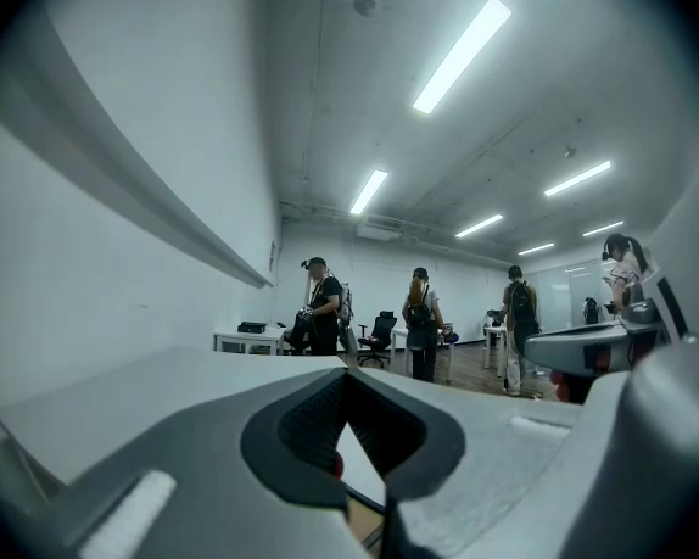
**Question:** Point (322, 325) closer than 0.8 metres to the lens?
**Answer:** no

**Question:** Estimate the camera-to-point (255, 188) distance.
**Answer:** about 1.63 metres

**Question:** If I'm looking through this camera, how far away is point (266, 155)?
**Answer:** about 1.79 metres

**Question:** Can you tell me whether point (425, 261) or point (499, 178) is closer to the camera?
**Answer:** point (499, 178)

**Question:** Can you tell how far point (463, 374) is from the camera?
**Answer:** about 2.46 metres

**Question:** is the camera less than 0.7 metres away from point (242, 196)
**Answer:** no

